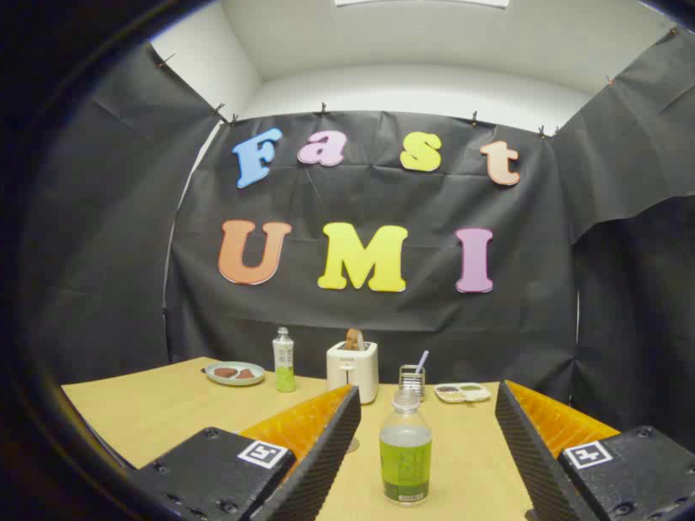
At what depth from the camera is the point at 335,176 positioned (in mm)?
1127

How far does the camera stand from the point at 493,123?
1.05 m

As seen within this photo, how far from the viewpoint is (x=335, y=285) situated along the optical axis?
1.02m

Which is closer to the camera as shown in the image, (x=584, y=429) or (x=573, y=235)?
(x=584, y=429)

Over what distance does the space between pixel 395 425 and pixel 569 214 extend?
112.8 centimetres

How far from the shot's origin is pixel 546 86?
41.07 inches

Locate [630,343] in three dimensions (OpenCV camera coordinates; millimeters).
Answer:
(810, 282, 435)

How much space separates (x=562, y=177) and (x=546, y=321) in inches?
29.15

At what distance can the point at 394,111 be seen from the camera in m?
1.16

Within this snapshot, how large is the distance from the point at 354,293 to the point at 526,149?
1.08m

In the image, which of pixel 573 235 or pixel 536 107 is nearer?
pixel 573 235

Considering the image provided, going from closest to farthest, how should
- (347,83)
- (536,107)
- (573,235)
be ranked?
(573,235), (536,107), (347,83)

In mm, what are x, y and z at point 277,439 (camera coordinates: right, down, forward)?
(-36, 78, 84)

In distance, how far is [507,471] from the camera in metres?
0.24

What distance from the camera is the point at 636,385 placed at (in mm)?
358

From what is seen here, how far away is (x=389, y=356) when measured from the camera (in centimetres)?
92.5

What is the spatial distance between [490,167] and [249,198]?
3.543ft

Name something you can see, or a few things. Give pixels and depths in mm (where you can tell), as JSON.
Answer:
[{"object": "white toaster", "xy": [353, 371], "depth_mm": 631}, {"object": "plate", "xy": [235, 373], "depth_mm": 765}, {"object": "wire holder", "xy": [411, 381]}, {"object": "bottle", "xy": [406, 448], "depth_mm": 216}, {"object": "small divided tray", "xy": [463, 391], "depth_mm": 634}, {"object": "black cloth wall", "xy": [646, 322], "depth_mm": 389}]
